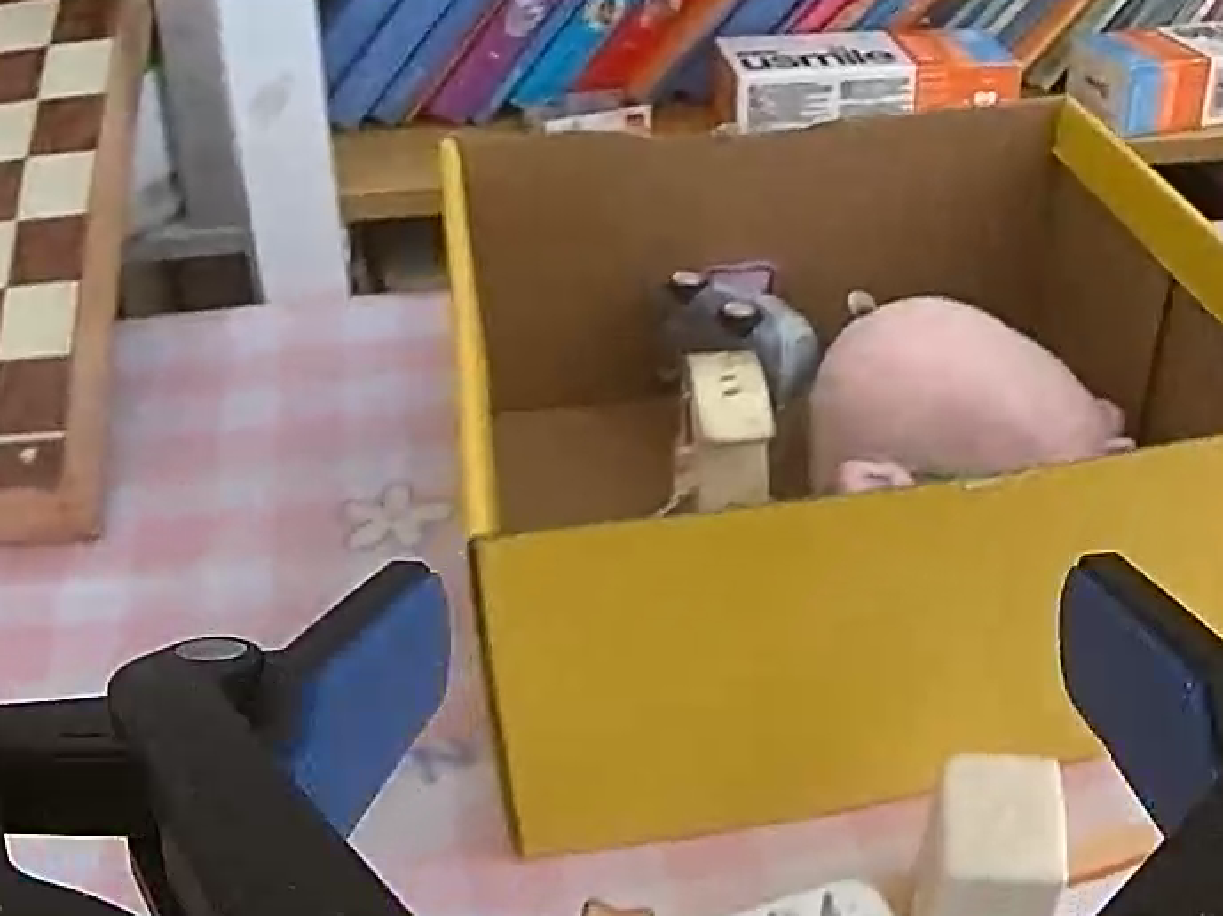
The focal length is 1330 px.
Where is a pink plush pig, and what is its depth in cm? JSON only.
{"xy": [954, 387], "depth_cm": 41.7}
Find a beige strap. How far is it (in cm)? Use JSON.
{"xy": [732, 441], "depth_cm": 36.5}
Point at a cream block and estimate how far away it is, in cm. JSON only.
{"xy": [989, 840], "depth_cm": 28.1}
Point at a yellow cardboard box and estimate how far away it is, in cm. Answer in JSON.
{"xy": [847, 636], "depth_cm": 30.8}
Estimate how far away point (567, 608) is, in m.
0.28
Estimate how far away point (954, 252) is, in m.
0.52
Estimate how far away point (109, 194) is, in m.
0.48
